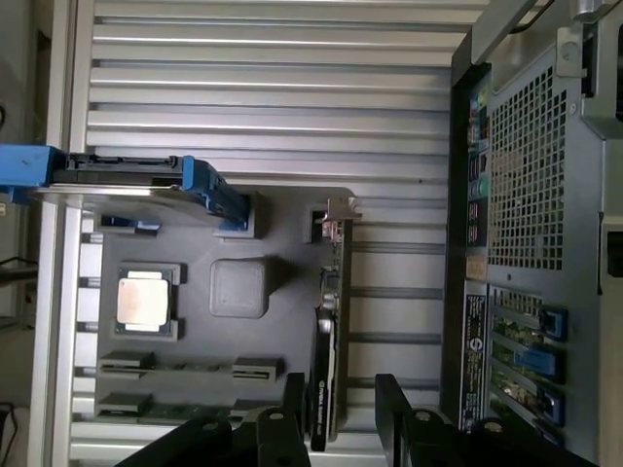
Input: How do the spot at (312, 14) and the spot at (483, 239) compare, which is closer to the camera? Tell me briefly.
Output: The spot at (483, 239) sits closer.
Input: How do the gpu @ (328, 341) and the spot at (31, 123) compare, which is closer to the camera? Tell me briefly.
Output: The gpu @ (328, 341) sits closer.
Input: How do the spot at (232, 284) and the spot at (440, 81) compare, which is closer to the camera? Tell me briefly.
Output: The spot at (232, 284) sits closer.
